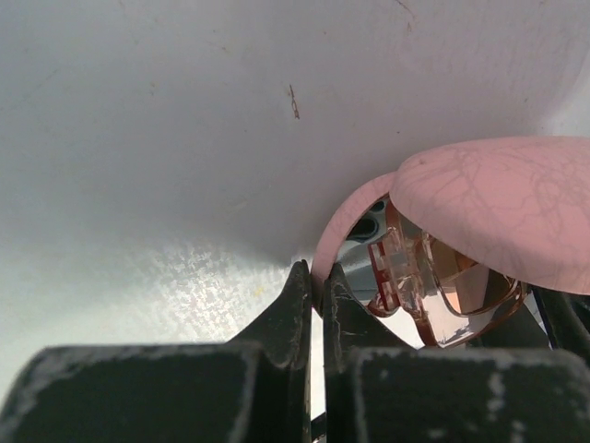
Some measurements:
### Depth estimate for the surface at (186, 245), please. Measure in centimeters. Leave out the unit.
12.1

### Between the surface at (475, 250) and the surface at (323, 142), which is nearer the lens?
surface at (475, 250)

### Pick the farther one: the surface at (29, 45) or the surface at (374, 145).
surface at (374, 145)

